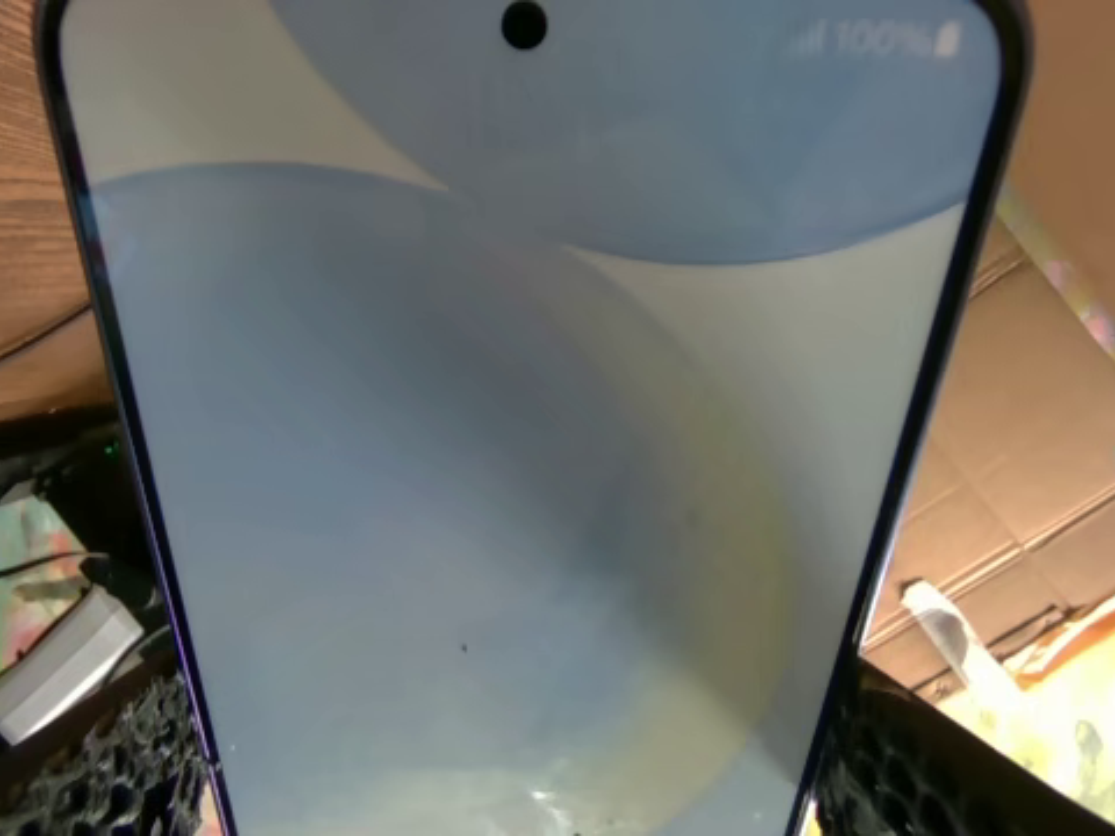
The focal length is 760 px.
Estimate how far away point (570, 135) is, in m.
0.06
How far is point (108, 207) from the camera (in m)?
0.07
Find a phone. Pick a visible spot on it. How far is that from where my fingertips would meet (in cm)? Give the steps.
Where the fingertips would meet: pixel (517, 686), depth ≈ 9.5 cm
Phone: pixel (530, 251), depth ≈ 6.7 cm
Forward = object depth - fingertip depth = 6.7 - 9.5 = -2.8 cm
Right of the fingertips ≈ 0.1 cm
Down from the fingertips ≈ -4.9 cm
Straight-line distance = √(forward² + right² + down²) = √((-2.8)² + 0.1² + (-4.9)²) = 5.6 cm
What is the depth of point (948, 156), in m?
0.06
